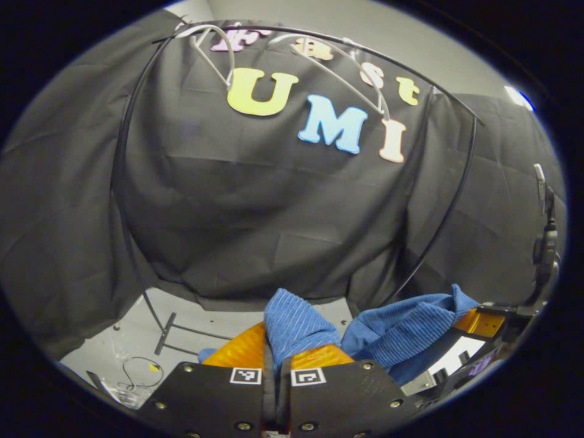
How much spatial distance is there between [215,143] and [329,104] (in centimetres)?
62.0

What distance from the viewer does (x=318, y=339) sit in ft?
0.300

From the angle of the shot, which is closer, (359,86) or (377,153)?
(359,86)

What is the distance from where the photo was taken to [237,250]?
1014mm

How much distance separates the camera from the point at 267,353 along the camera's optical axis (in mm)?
84

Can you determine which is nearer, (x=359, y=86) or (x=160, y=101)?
(x=160, y=101)

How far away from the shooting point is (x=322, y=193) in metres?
0.979

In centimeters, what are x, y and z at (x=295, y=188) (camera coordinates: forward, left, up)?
(93.2, -2.0, 16.9)

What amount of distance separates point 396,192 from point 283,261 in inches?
33.55

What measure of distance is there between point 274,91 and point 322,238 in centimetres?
93.2

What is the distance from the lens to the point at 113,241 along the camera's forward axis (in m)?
0.680

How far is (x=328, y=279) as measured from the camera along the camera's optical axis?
1278mm

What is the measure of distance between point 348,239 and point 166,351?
1.246m

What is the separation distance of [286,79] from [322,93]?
20.2 centimetres

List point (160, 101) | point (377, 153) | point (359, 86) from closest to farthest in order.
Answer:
point (160, 101) → point (359, 86) → point (377, 153)

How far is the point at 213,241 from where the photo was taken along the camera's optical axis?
0.973 meters

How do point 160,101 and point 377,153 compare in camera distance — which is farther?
point 377,153

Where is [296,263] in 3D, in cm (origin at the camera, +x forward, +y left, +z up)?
(111.9, -2.9, -29.5)

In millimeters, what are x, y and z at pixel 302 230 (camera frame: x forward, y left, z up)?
(1044, -55, -73)

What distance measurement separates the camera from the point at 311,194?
38.03 inches

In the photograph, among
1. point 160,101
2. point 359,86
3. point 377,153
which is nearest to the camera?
point 160,101

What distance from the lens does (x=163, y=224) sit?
0.860 metres

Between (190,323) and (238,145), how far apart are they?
1.070 meters
